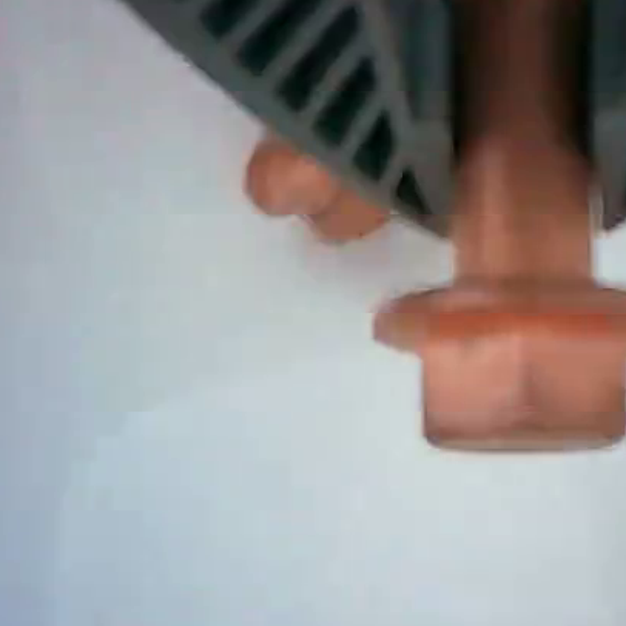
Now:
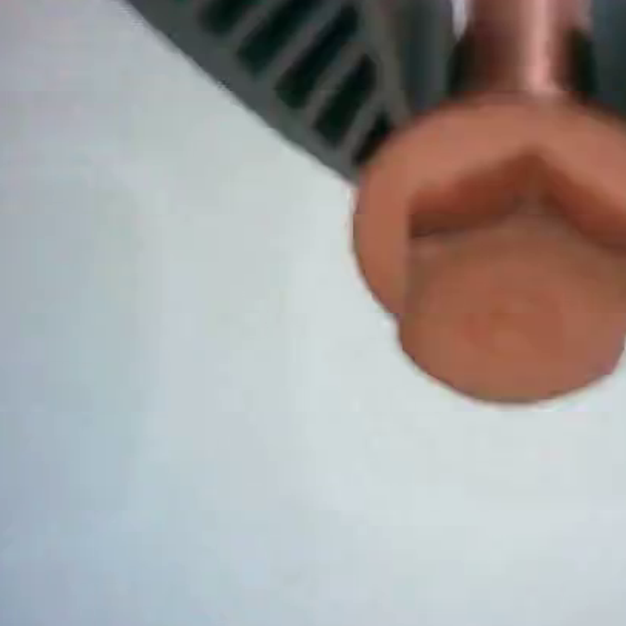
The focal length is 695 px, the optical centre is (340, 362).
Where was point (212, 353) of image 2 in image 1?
out of view
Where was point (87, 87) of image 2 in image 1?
[44, 569]
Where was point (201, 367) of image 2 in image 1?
out of view
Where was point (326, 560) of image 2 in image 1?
out of view
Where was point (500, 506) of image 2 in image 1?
out of view
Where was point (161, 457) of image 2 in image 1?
out of view
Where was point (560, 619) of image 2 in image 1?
out of view
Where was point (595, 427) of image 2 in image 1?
out of view
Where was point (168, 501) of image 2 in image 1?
out of view
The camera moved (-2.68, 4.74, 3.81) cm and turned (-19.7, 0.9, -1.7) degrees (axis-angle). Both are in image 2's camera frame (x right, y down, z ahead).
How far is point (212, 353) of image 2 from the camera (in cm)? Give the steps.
Same point in image 1: out of view, so can't triangulate
Depth by eye ≈ 18.8 cm
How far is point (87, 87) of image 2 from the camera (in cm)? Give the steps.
Same point in image 1: (44, 569)
Lens distortion: small
Without the rotation = (44, 569) rotated by (19.7, -0.9, 1.7) degrees = (40, 316)
Shift in y = 316 − 87 = 229 px
Pixels from centre = 316 − 362 = -46 px
Depth = (focal length × move down − pixels from centre × move ahead) / shift = (695 × 4.74 − (-46) × 3.81) / 229 = (3294.3 − (-175.26)) / 229 = 3469.56 / 229 = 15.2 cm
